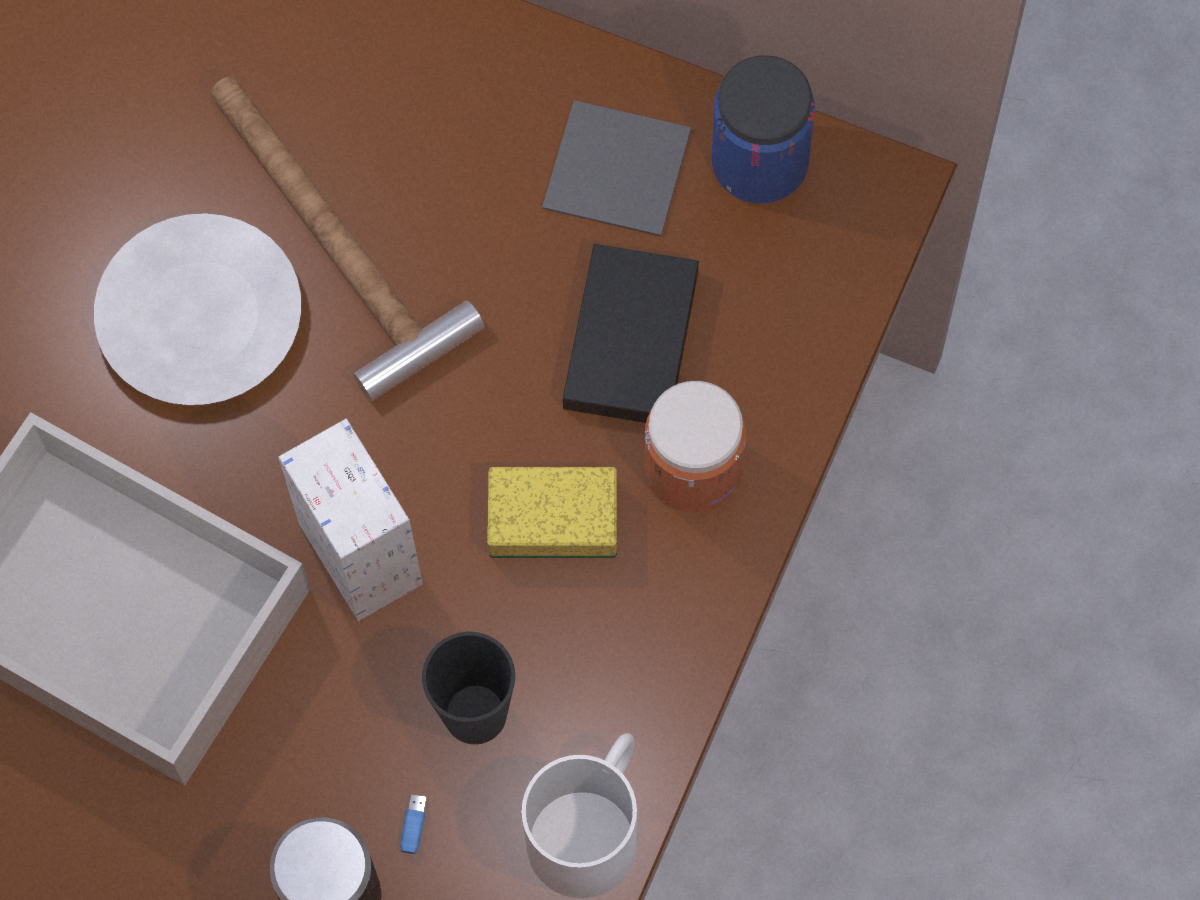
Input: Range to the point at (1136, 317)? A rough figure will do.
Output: Maybe 11 feet.
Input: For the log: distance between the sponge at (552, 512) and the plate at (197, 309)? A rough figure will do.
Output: roughly 1 foot
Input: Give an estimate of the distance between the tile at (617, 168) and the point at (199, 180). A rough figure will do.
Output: Approximately 1 foot.
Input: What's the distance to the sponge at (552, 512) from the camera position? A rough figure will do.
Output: About 8 feet from the camera.
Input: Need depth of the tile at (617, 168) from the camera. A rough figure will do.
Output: I'd say 9 feet.
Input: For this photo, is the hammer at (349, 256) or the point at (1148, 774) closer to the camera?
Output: The hammer at (349, 256) is the nearer one.
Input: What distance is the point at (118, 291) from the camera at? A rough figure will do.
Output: Roughly 8 feet.
